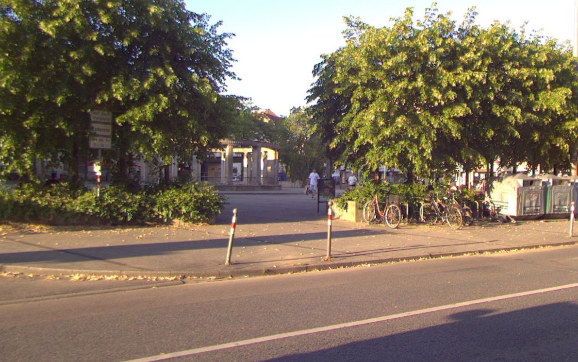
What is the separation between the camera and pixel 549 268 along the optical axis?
25.7 feet

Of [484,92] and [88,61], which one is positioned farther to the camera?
[484,92]

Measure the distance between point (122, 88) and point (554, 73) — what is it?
1586cm

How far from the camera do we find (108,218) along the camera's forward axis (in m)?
13.6

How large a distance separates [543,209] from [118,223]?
46.7 feet

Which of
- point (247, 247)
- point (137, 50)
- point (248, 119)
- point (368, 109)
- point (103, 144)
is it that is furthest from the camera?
point (248, 119)

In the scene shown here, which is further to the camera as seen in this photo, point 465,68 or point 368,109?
point 465,68

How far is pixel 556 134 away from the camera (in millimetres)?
17665

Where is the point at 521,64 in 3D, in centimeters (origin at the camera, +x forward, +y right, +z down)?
(1714, 865, -414)

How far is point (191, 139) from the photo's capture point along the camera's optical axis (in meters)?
15.1

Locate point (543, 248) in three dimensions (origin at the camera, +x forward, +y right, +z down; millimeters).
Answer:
(10622, 5825, 1478)

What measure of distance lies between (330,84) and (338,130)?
1.55 meters

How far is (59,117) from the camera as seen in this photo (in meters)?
12.8

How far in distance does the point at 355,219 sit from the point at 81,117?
8.40 m

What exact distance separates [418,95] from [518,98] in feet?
13.8

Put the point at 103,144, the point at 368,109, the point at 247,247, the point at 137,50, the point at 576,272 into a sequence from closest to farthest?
the point at 576,272 → the point at 247,247 → the point at 103,144 → the point at 368,109 → the point at 137,50

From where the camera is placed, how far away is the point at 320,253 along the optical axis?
9.36 m

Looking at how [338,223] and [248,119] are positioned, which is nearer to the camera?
[338,223]

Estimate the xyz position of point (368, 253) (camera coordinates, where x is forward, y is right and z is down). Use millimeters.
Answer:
(9405, 1579, 1370)

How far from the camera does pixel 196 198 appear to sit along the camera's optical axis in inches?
550

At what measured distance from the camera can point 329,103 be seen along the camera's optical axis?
1643cm

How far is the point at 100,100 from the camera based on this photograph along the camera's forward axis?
13.0 metres

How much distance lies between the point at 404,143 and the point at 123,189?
28.1 ft
